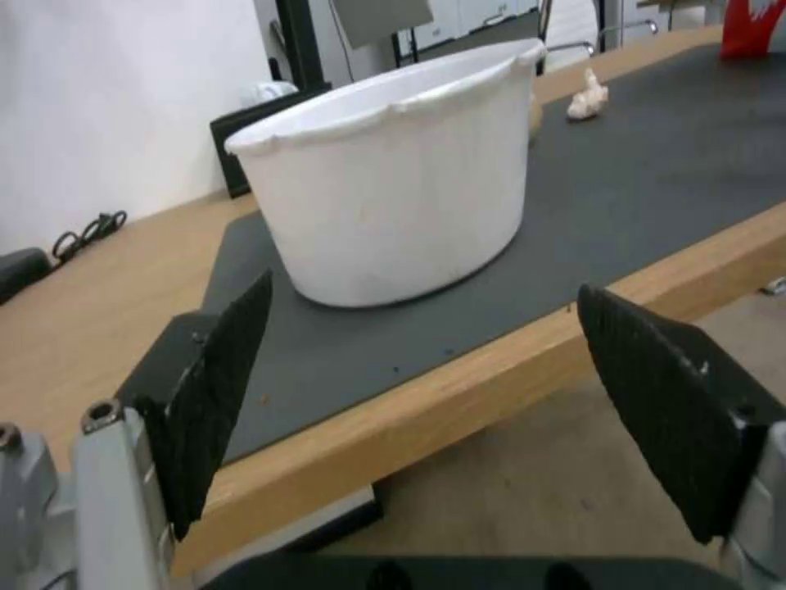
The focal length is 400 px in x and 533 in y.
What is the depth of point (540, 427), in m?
1.181
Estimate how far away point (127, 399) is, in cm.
7.9
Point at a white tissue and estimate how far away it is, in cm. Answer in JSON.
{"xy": [588, 103], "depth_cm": 46.0}
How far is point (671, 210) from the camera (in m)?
0.260
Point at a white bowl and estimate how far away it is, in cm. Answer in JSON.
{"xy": [389, 179], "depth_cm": 21.3}
